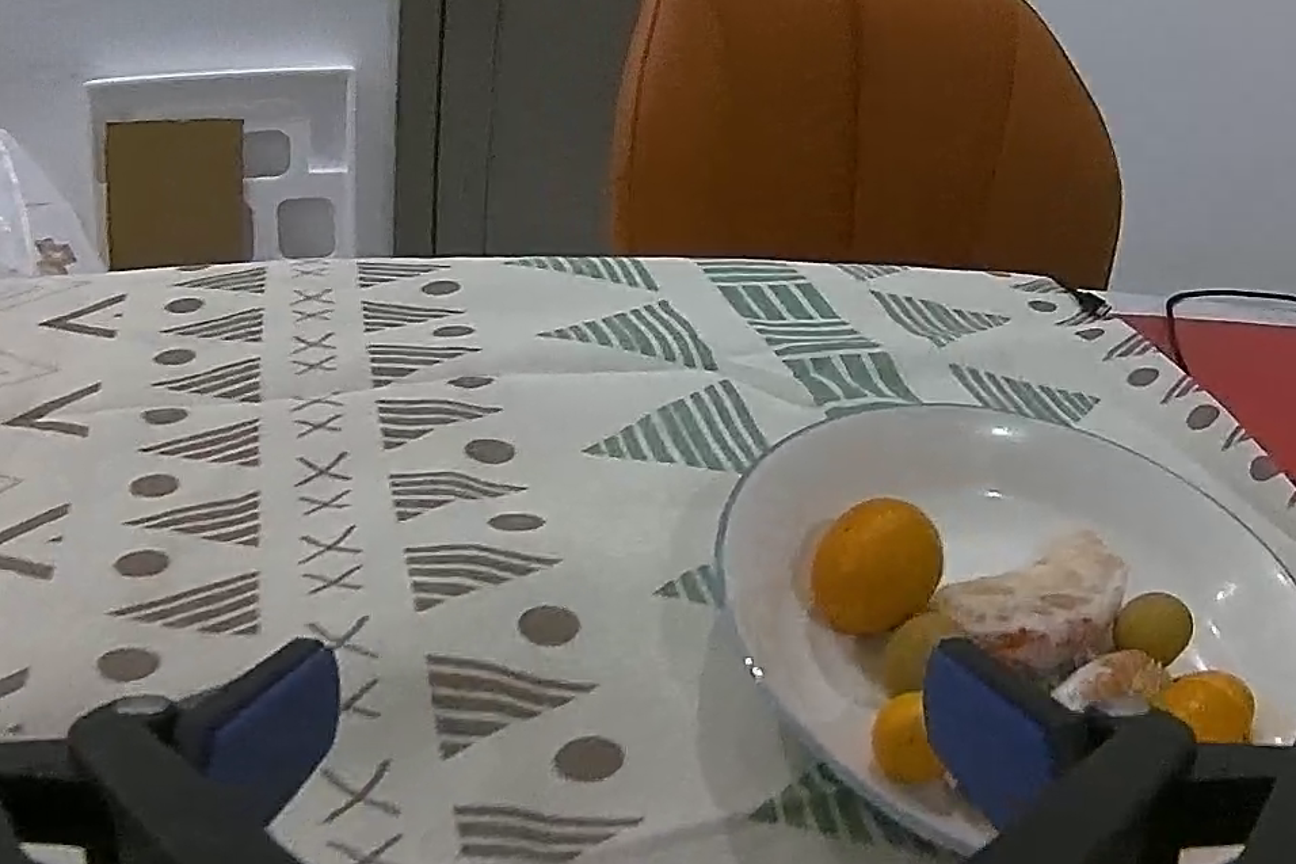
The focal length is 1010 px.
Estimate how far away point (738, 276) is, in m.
0.544
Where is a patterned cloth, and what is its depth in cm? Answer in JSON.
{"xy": [31, 501], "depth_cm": 32.1}
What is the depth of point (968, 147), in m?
0.840
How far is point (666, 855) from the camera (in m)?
0.241
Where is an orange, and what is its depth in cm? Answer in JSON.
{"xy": [875, 568], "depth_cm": 29.7}
